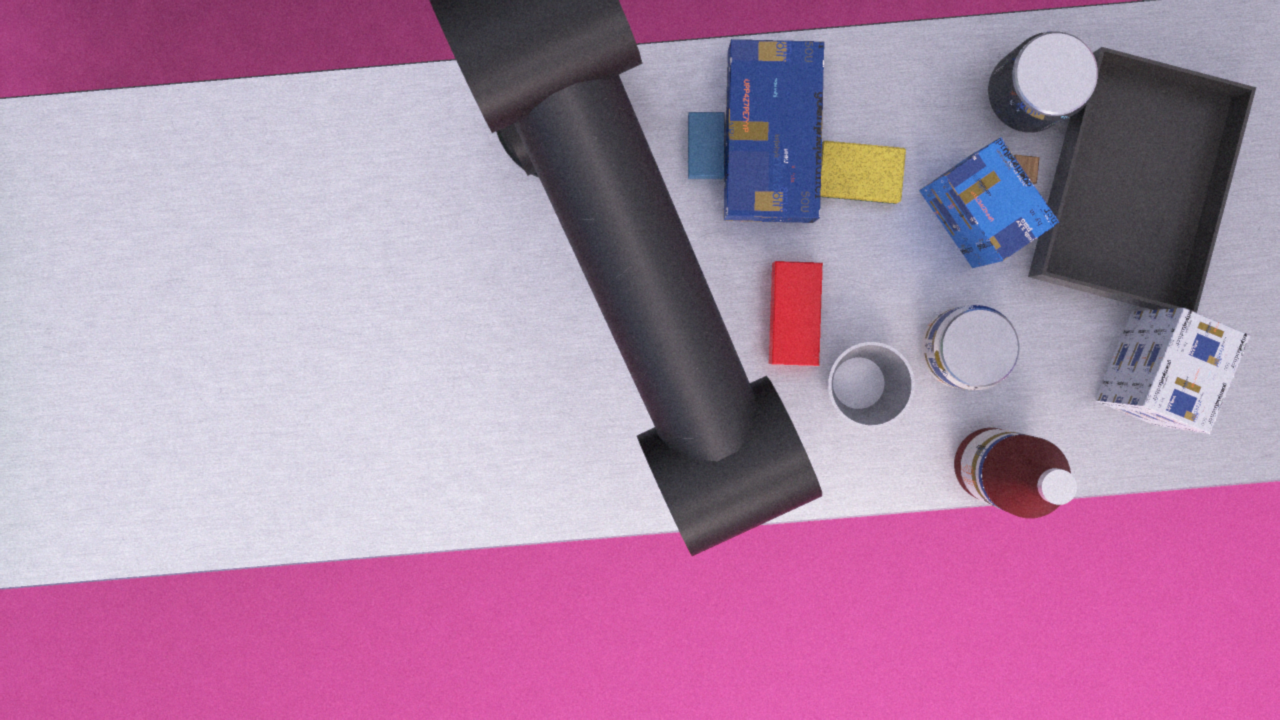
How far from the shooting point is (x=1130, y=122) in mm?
1827

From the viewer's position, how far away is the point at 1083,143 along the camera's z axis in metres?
1.83

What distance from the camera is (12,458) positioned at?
1834mm

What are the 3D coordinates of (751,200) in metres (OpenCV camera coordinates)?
(0.110, -0.158, 1.761)

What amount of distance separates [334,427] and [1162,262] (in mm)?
867

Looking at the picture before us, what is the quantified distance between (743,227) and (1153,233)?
1.379 ft

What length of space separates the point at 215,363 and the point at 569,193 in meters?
0.73

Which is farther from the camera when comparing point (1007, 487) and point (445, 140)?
point (445, 140)

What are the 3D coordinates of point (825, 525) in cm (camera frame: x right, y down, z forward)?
(25.5, 22.7, 244.6)

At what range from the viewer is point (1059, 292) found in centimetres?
183.2

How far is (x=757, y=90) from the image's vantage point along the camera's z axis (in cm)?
176.1

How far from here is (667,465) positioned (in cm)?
133.9

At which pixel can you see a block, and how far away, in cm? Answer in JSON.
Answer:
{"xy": [795, 313], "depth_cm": 178.5}

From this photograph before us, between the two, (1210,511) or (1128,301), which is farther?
(1210,511)

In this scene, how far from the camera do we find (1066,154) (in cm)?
180.0

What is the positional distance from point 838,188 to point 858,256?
76mm

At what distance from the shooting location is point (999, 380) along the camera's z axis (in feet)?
5.67

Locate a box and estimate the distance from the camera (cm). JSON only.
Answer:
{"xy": [989, 205], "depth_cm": 167.4}

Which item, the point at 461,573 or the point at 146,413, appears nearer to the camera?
the point at 146,413
